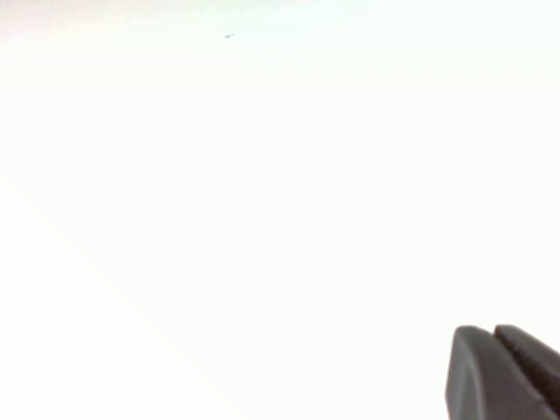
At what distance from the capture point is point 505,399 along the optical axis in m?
0.085

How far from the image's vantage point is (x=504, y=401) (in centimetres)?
8.5

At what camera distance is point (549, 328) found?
298mm

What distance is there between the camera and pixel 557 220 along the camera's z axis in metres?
0.319

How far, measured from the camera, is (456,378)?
11.3cm

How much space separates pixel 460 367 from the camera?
110 millimetres

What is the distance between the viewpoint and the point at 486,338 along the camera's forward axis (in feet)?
0.350

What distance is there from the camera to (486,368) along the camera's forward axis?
0.095 m
